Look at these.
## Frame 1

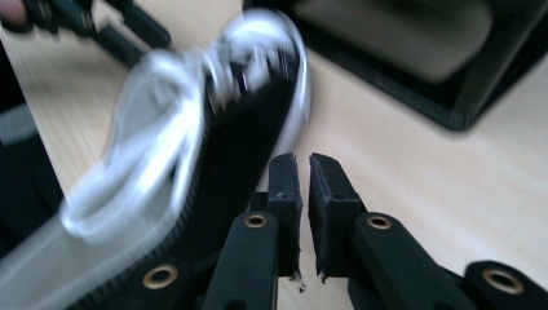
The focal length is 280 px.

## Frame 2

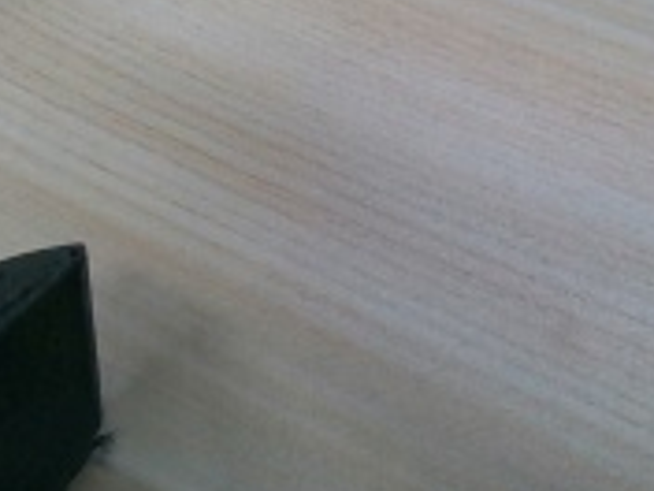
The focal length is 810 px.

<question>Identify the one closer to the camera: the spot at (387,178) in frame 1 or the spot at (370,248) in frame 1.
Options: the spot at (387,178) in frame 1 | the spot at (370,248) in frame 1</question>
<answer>the spot at (370,248) in frame 1</answer>
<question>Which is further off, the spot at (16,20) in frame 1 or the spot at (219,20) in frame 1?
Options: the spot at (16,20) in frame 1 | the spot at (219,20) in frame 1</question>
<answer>the spot at (219,20) in frame 1</answer>
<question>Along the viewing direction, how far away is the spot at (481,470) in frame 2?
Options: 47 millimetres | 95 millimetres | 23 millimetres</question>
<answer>95 millimetres</answer>
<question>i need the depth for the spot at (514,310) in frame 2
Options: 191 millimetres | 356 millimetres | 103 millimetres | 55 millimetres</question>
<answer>103 millimetres</answer>
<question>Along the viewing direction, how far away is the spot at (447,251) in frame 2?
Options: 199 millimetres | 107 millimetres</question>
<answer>107 millimetres</answer>
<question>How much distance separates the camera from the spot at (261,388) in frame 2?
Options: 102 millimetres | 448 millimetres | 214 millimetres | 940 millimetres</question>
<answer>102 millimetres</answer>
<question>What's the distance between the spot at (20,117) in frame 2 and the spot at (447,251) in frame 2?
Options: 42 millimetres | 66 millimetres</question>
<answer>66 millimetres</answer>
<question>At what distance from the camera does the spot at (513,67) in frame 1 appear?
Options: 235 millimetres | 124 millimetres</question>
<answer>235 millimetres</answer>
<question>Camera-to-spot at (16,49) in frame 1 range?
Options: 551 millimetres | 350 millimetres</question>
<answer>350 millimetres</answer>
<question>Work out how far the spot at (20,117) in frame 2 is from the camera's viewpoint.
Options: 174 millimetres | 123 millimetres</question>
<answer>123 millimetres</answer>
